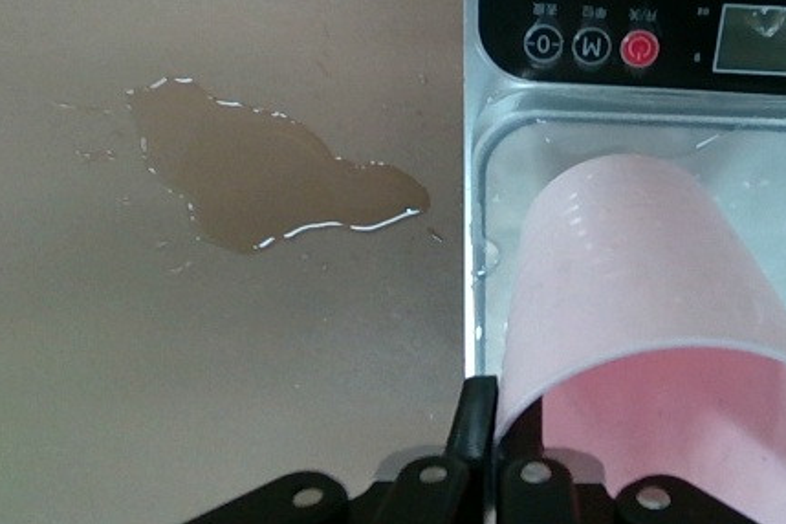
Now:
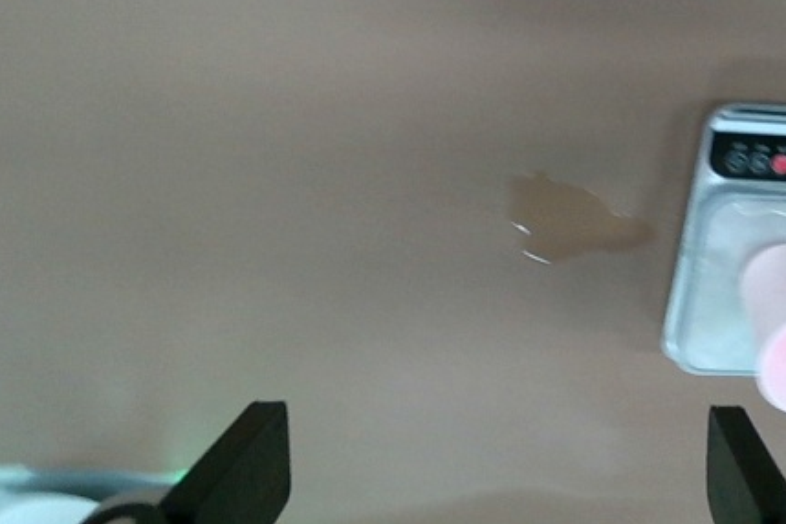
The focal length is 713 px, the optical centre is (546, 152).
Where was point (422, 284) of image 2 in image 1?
[25, 289]
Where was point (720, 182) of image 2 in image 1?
[511, 87]
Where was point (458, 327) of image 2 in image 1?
[115, 360]
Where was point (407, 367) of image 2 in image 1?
[50, 424]
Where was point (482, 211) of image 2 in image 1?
[90, 155]
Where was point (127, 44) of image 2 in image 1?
out of view
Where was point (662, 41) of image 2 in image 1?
out of view
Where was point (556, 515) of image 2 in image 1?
out of view
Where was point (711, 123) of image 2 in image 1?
out of view
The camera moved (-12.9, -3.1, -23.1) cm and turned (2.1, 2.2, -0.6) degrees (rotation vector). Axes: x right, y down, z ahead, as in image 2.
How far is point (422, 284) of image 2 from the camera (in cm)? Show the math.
Same point in image 1: (25, 289)
Lens distortion: small
With the camera's turn undone = (25, 289) rotated by (-2.1, -2.2, 0.6) degrees = (-24, 315)
Disparity in x = -24 - 422 = -446 px
Pixels from centre = -24 - 546 = -570 px
Depth = (focal length × move right - pixels from centre × move ahead) / disparity = (713 × (-12.9) - (-570) × (-23.1)) / (-446) = (-9197.7 - 13167) / (-446) = -22364.7 / (-446) = 50.1 cm
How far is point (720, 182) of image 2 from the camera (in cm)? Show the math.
Same point in image 1: (511, 87)
Lens distortion: small
With the camera's turn undone = (511, 87) rotated by (-2.1, -2.2, 0.6) degrees = (484, 113)
Disparity in x = 484 - 720 = -236 px
Pixels from centre = 484 - 546 = -62 px
Depth = (focal length × move right - pixels from centre × move ahead) / disparity = (713 × (-12.9) - (-62) × (-23.1)) / (-236) = (-9197.7 - 1432.2) / (-236) = -10629.9 / (-236) = 45.0 cm
